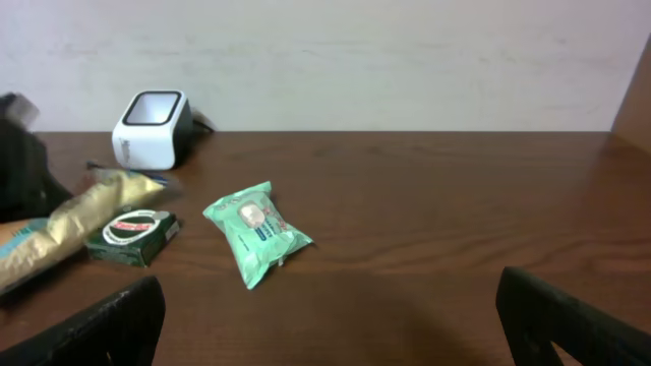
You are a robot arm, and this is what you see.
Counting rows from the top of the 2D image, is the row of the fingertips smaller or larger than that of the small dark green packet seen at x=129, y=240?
larger
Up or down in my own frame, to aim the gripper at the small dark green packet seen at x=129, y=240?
down
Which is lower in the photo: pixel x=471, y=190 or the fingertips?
the fingertips
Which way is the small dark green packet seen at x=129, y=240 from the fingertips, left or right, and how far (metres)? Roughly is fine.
left by 0.19 metres
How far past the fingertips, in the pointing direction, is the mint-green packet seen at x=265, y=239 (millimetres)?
191 millimetres
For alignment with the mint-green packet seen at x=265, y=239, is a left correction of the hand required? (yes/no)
yes
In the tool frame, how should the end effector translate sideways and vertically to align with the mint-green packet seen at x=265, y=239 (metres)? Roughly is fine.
left by 0.06 metres and down by 0.11 metres
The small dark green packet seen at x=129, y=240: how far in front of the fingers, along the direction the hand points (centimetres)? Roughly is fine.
19 centimetres
